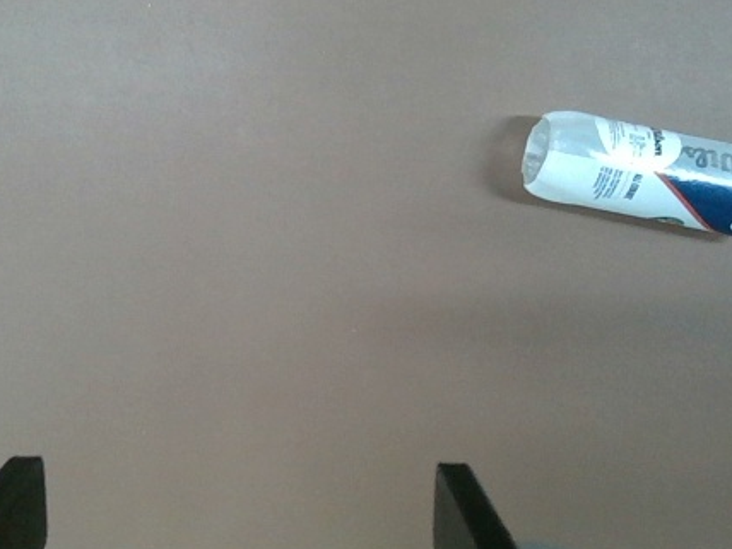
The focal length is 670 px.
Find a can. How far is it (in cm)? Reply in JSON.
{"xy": [606, 165], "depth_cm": 51.9}
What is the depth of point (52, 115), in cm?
60.8
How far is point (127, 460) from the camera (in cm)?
67.0
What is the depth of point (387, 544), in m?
0.672
